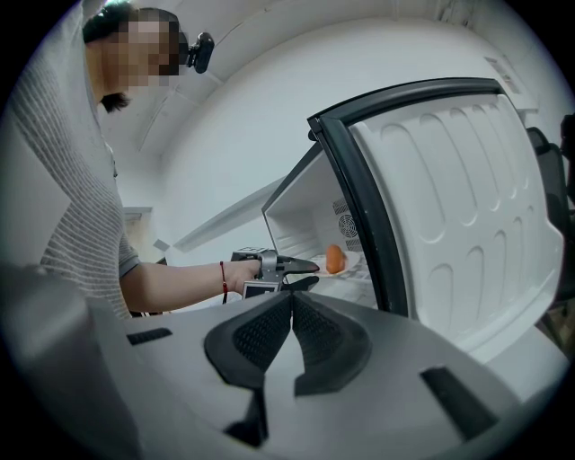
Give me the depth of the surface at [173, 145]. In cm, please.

Estimated at 155.1 cm.

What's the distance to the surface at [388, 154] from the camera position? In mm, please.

I'd estimate 116 mm.

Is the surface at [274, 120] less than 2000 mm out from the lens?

Yes.

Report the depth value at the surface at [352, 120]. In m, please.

Around 0.128 m.

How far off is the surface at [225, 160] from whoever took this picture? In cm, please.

110.3 cm, roughly.

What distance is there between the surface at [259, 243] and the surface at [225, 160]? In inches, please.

Approximately 32.3 in.

